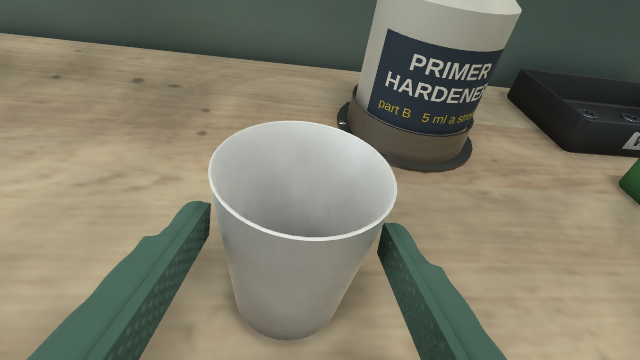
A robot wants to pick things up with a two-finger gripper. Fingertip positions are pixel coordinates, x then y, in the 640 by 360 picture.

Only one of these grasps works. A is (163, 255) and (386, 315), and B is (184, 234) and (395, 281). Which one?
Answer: B

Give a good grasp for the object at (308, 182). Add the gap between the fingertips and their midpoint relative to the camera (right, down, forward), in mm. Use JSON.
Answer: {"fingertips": [[197, 206], [395, 235]], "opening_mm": 90, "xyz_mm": [-10, 18, 156]}

